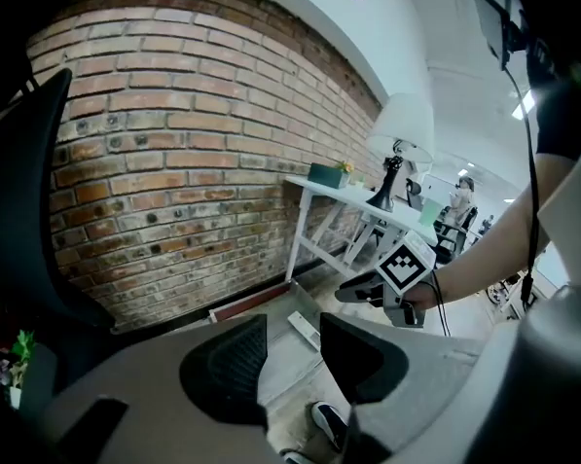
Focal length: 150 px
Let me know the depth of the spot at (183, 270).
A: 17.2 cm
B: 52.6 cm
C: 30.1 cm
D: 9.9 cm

B: 52.6 cm

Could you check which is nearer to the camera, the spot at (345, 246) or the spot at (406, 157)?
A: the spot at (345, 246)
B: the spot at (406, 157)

B: the spot at (406, 157)

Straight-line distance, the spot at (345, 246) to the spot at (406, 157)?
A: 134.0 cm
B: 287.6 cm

A: 134.0 cm

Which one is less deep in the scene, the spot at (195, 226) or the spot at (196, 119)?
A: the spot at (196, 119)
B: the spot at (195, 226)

A: the spot at (196, 119)

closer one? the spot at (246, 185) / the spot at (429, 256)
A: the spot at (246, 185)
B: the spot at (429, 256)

B: the spot at (429, 256)

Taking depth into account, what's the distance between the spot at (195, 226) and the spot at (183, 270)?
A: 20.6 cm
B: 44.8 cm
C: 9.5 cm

A: 20.6 cm

